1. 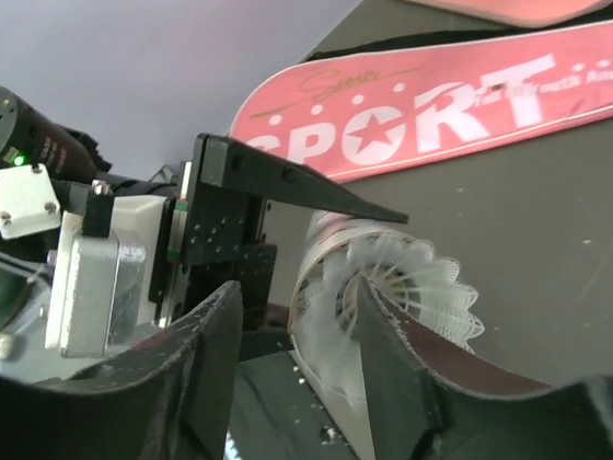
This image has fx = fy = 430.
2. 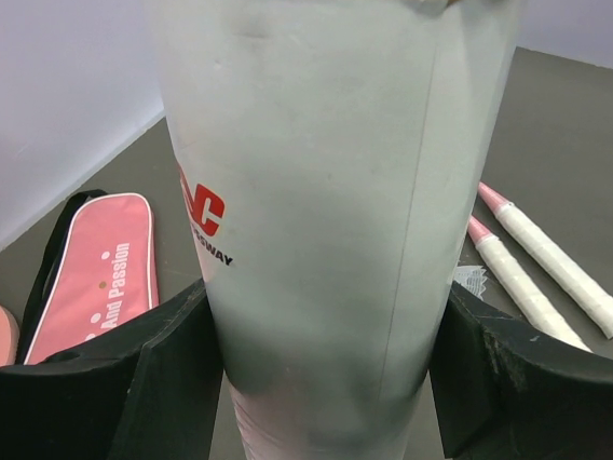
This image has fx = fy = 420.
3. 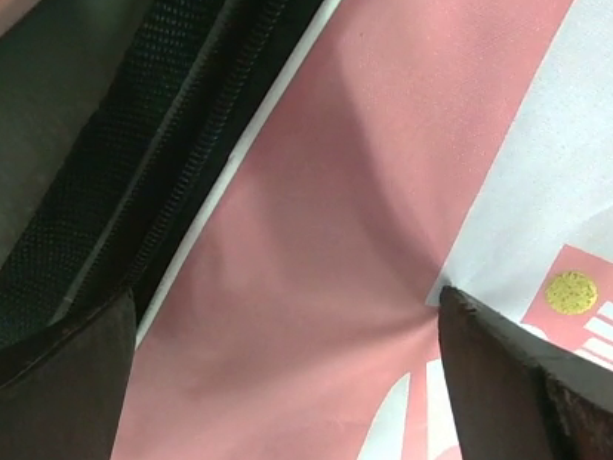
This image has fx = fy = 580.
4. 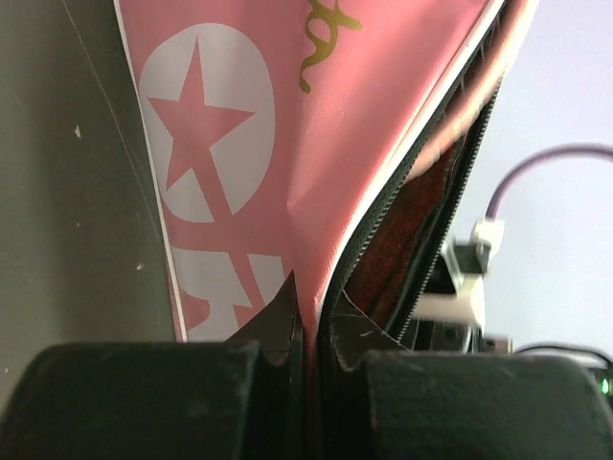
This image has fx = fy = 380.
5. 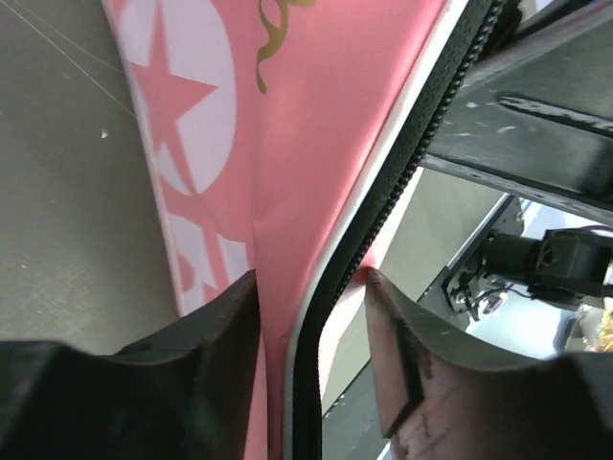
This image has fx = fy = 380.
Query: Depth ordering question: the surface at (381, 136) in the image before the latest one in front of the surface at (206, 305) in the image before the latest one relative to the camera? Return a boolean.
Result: true
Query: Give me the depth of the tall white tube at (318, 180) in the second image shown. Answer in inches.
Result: Roughly 2.7 in from the viewpoint.
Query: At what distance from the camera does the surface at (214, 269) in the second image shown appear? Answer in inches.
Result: That's 3.7 in.
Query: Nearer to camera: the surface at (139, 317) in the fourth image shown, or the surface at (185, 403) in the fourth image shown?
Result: The surface at (185, 403) in the fourth image shown is closest.
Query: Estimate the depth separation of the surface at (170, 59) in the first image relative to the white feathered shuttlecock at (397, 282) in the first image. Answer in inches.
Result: 20.9 in behind.
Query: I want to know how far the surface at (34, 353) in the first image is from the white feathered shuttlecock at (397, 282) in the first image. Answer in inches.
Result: Somewhere around 31.3 in.
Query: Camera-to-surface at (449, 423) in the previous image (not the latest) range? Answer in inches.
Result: 1.2 in or so.
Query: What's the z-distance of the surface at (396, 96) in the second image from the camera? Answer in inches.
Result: 2.4 in.
